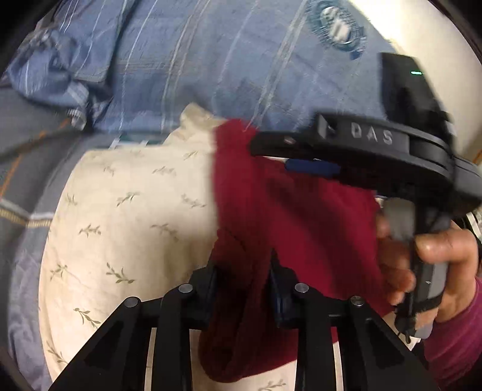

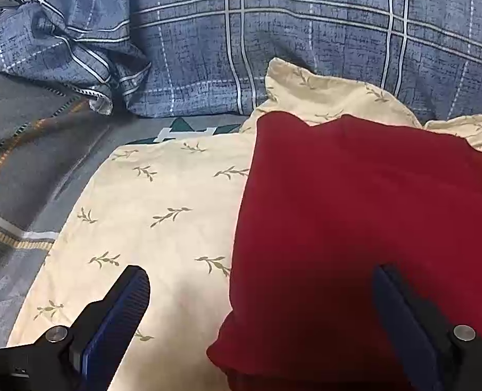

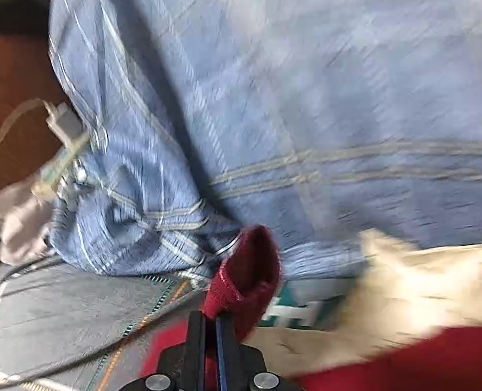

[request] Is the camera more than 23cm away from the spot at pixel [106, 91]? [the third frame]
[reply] Yes
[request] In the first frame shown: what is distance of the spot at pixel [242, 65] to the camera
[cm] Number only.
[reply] 22.4
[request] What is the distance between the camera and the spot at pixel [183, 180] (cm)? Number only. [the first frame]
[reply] 19.9
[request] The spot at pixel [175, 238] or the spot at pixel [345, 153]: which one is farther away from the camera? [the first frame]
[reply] spot at pixel [175, 238]
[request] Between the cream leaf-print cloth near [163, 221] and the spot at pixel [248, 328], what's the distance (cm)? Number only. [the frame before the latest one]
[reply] 9.6
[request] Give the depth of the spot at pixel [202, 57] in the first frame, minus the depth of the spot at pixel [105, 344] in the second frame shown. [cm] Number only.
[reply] 12.4
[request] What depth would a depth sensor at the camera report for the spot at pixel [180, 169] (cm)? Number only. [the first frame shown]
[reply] 20.7
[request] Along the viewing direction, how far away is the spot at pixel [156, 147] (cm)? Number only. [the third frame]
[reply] 28.5
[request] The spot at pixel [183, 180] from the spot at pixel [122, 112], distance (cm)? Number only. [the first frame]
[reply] 17.9
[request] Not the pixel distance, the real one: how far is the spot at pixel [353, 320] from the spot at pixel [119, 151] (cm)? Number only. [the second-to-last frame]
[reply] 24.9
